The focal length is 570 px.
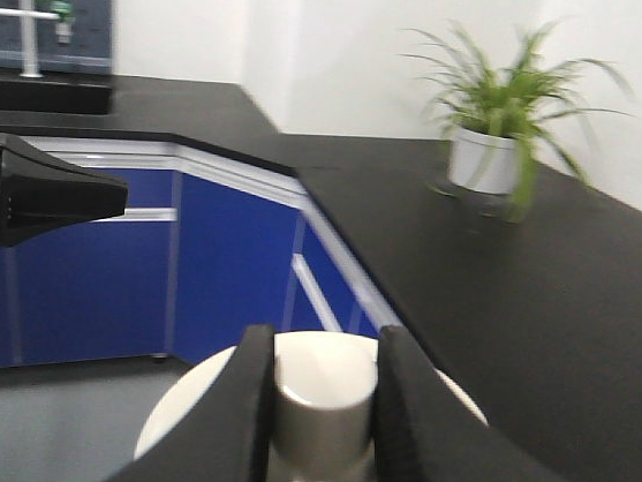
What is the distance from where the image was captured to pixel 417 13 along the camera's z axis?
1.48 meters

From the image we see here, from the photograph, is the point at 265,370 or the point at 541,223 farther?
the point at 541,223

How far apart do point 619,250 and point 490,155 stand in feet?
1.02

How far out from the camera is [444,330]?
2.369 feet

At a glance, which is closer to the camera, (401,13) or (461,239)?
(461,239)

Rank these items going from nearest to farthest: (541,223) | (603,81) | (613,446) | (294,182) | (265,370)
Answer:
(265,370) → (613,446) → (541,223) → (294,182) → (603,81)

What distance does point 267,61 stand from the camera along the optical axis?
1.67 metres

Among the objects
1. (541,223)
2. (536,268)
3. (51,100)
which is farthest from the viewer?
(51,100)

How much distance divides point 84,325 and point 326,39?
3.290ft

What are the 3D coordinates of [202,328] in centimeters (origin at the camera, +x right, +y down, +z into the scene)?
(-33.2, 24.5, 160.9)

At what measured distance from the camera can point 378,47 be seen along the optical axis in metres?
1.49

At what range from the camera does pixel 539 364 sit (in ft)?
2.22

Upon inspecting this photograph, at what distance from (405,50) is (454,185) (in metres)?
0.46

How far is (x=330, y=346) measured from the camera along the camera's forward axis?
11.9 centimetres

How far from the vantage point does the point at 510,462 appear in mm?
73

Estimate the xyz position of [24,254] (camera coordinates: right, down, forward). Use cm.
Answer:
(-73.6, 3.3, 143.5)

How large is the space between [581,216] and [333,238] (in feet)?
1.75

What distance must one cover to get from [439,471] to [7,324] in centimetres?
167.3

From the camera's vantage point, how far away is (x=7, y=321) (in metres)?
1.51

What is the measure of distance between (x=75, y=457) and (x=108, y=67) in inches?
45.42

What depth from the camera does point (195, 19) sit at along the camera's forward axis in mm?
1969

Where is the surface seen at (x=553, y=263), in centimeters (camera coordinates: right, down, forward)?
(38.7, 3.7, 94.8)

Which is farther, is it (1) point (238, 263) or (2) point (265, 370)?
(1) point (238, 263)
